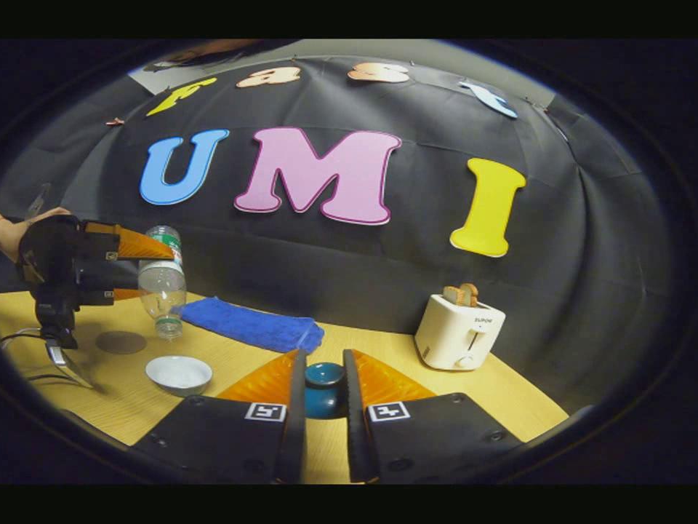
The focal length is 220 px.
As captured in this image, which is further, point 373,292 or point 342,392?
point 373,292

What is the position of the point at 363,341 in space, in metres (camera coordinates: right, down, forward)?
(0.037, 0.199, 0.463)

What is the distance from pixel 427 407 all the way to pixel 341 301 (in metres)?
0.470

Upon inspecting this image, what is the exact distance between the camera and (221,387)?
20.0 centimetres

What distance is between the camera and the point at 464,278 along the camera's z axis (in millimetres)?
504

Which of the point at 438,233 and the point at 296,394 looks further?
the point at 438,233

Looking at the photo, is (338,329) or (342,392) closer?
(342,392)

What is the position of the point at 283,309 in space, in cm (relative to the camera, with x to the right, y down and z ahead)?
(-16.7, 13.7, 53.4)

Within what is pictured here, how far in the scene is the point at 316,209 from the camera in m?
0.482

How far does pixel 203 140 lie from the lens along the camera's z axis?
42.9 cm

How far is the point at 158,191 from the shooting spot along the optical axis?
0.451 m

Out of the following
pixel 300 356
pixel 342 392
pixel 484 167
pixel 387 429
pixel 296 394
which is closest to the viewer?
pixel 387 429

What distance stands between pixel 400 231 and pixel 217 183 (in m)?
0.484

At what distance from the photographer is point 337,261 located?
50.5 centimetres

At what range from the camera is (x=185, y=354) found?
24.1cm

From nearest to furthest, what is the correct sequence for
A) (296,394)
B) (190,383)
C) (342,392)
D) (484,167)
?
(296,394)
(342,392)
(190,383)
(484,167)

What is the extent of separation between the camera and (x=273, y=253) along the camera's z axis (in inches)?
19.87

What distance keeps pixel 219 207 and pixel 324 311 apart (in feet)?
1.340

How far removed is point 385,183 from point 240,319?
1.575ft

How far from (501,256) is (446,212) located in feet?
0.723

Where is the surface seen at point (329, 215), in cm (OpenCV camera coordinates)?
(-4.2, -11.7, 48.2)

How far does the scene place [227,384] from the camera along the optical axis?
211 mm

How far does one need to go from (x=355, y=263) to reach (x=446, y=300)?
0.748ft
